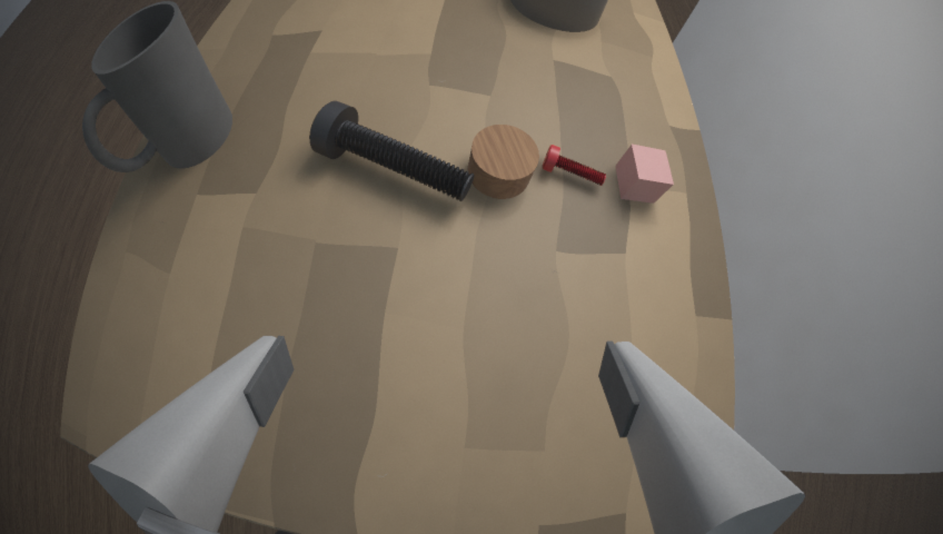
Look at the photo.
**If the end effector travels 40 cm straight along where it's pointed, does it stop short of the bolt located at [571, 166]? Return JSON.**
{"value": false}

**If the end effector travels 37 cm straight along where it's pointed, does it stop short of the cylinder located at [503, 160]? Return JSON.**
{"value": false}

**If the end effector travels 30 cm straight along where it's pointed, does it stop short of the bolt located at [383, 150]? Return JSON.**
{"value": false}

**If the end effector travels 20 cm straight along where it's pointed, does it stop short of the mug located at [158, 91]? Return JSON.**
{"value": false}

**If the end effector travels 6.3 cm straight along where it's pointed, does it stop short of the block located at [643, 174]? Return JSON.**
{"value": true}

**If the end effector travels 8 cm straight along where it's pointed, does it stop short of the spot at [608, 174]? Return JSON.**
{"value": true}

